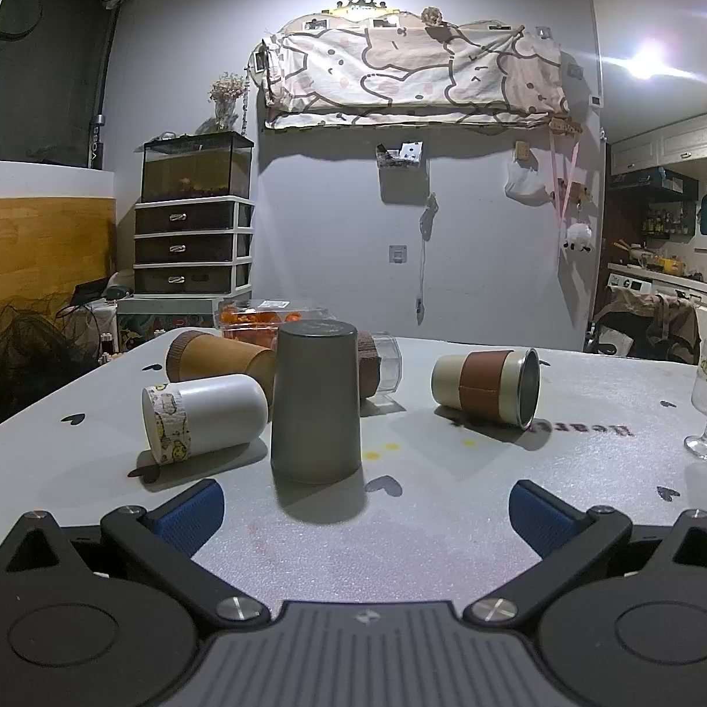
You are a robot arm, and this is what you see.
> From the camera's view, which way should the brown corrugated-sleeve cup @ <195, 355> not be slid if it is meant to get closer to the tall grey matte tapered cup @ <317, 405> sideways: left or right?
Left
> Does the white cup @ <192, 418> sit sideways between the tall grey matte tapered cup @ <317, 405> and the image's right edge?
No
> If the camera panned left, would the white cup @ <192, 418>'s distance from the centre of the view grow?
No
